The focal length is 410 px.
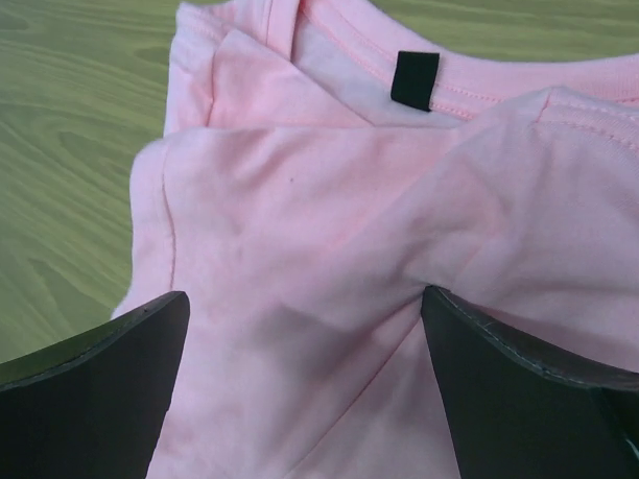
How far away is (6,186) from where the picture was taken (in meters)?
0.32

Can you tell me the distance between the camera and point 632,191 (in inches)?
4.67

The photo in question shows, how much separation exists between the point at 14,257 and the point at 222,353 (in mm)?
229

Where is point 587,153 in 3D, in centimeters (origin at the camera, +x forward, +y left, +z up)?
(12.5, -8.2, 2.6)

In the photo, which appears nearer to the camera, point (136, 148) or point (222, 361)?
point (222, 361)

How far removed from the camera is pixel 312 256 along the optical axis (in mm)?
161

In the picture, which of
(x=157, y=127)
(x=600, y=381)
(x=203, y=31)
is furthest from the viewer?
(x=157, y=127)

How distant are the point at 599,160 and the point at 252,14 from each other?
6.32 inches

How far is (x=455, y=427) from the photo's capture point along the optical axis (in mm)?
116

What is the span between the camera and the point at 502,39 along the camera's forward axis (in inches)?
5.84

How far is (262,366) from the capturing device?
16.8cm

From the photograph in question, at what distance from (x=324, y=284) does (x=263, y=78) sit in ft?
0.33

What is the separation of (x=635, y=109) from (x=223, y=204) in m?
0.15

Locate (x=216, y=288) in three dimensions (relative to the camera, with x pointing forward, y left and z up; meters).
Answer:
(0.182, 0.045, -0.022)

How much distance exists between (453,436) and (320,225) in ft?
0.28

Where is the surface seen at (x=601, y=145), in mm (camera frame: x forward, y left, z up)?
(123, -85, 28)

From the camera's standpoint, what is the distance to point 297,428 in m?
0.16

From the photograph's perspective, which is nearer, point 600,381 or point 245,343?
point 600,381

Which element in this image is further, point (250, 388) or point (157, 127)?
point (157, 127)

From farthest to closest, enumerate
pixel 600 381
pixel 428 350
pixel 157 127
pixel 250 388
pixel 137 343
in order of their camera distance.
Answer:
pixel 157 127
pixel 250 388
pixel 428 350
pixel 137 343
pixel 600 381

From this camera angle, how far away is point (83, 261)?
26.1 centimetres

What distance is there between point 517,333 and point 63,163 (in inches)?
11.81

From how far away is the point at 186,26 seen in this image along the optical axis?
0.676 ft
